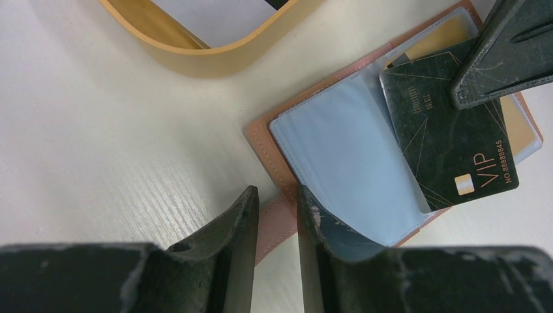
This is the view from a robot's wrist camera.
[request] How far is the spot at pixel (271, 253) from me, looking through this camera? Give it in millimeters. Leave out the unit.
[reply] 154
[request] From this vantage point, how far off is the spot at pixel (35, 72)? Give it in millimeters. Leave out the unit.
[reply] 138
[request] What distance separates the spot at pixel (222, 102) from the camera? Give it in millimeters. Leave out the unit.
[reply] 152
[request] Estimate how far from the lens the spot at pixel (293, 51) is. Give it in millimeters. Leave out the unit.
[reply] 159
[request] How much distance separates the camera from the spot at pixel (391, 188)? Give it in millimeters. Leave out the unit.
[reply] 159
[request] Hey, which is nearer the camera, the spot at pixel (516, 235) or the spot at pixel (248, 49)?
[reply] spot at pixel (248, 49)
